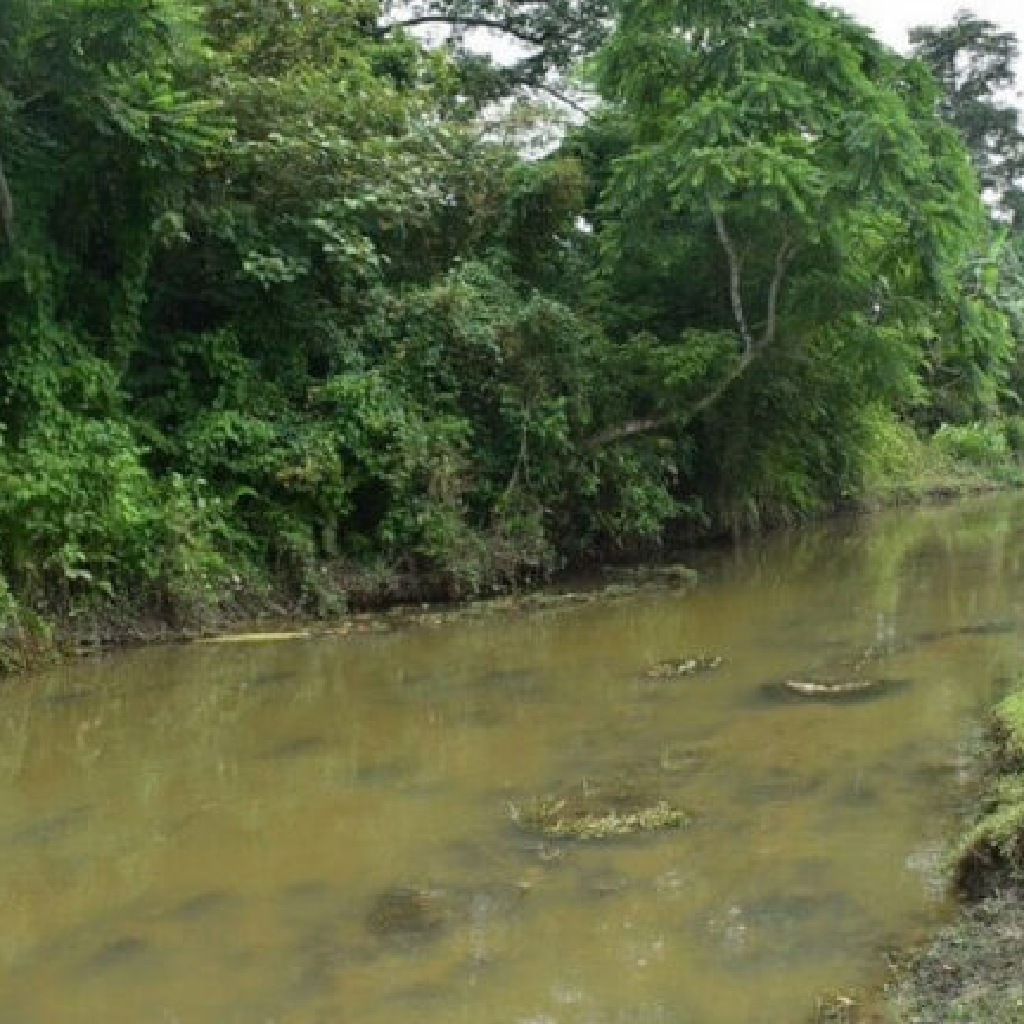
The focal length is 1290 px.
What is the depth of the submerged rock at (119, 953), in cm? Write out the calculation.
Edges: (90, 963), (148, 941)
Real size ≈ 24.1 cm
Size in pixels = √((148 − 90)² + (963 − 941)²) = 62 px
Distance from the camera = focal length × real size / size in pixels = 1290 × 24.1 / 62 = 501.4 cm
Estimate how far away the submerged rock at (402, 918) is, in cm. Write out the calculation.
Edges: (365, 916), (449, 916)
Real size ≈ 34.2 cm
Size in pixels = 449 − 365 = 84 px
Distance from the camera = focal length × real size / size in pixels = 1290 × 34.2 / 84 = 525.2 cm
